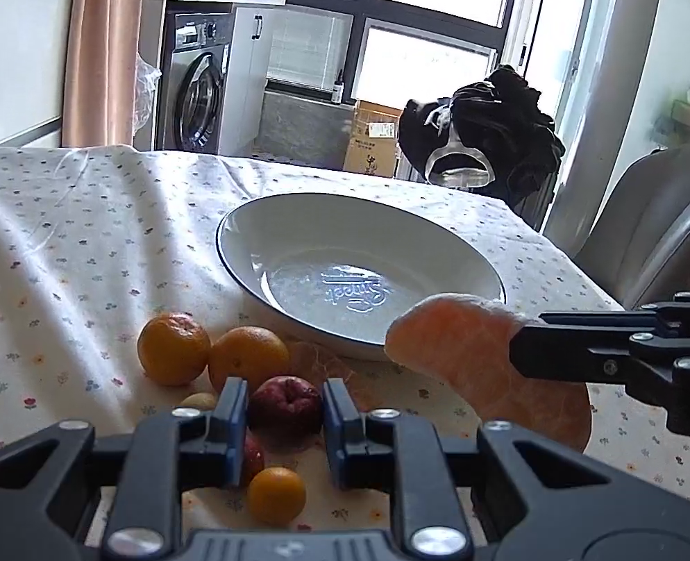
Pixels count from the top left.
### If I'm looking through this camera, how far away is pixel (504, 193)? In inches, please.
I'd say 50.7 in.

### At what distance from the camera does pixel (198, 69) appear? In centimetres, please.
177.7 cm from the camera.

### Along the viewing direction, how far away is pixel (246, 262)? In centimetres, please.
That's 35.7 cm.

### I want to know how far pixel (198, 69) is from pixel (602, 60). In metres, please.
That's roughly 1.404 m.

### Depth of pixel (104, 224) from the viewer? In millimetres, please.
Looks like 396 mm.

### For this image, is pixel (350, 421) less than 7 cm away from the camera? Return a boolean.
False

